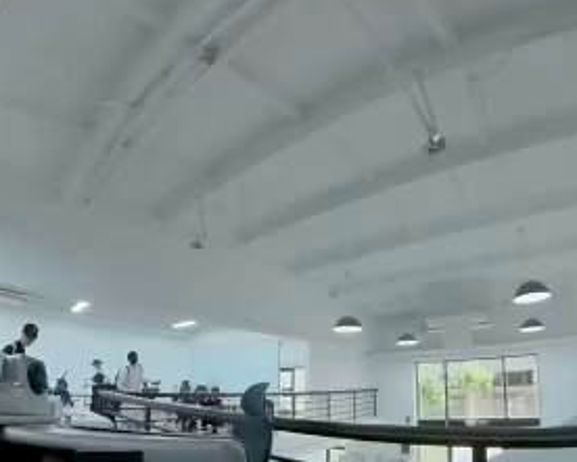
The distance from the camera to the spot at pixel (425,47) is 239cm.
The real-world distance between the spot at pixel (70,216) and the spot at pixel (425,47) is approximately 479cm.
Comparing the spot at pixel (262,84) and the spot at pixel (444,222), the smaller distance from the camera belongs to the spot at pixel (262,84).
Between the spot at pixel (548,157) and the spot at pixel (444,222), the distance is 184cm.
